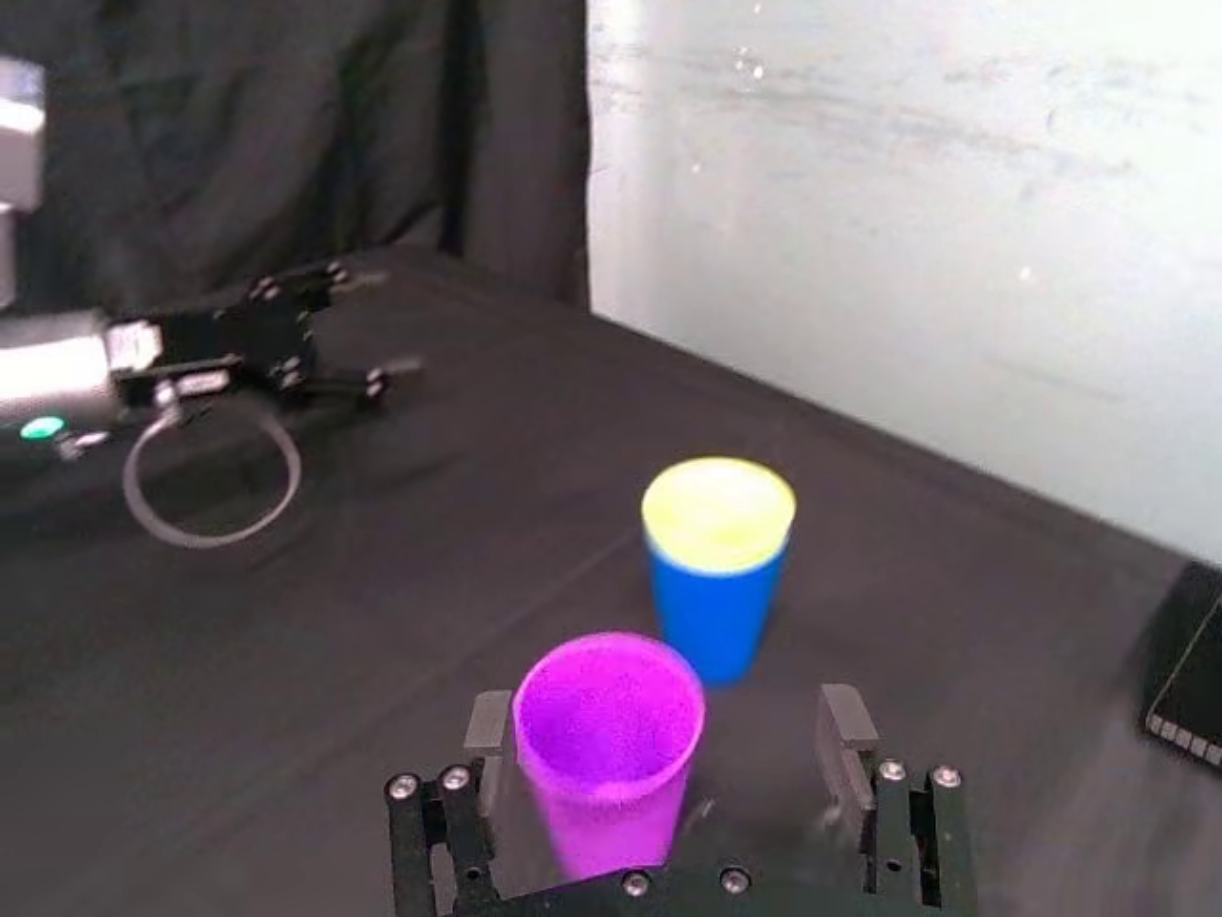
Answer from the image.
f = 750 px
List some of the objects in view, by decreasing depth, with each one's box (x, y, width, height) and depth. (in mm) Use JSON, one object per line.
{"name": "yellow cup", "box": [642, 457, 154, 118], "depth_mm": 321}
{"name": "blue cup", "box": [642, 457, 154, 229], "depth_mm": 313}
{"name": "purple cup", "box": [514, 632, 191, 247], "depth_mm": 298}

